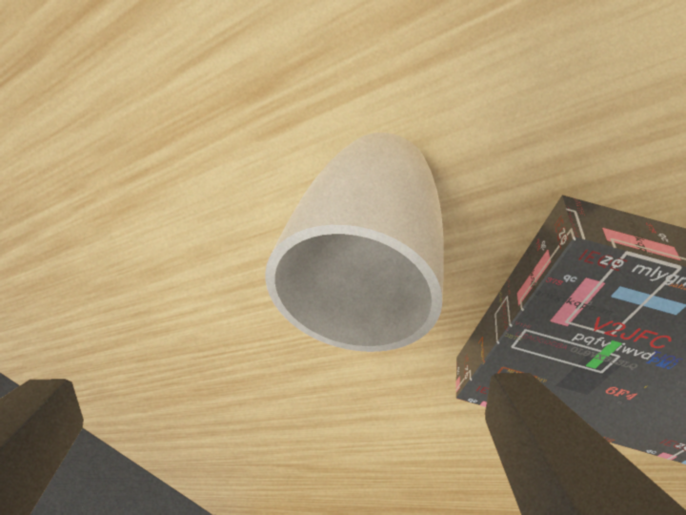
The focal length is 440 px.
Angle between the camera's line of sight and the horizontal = 47 deg
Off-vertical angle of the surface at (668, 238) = 0 deg
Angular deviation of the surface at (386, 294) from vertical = 3 deg
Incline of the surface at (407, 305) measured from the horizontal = 89 deg
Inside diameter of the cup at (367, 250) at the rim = 2.1 inches
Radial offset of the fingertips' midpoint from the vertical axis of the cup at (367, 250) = 1.1 inches
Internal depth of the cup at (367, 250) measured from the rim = 2.9 inches
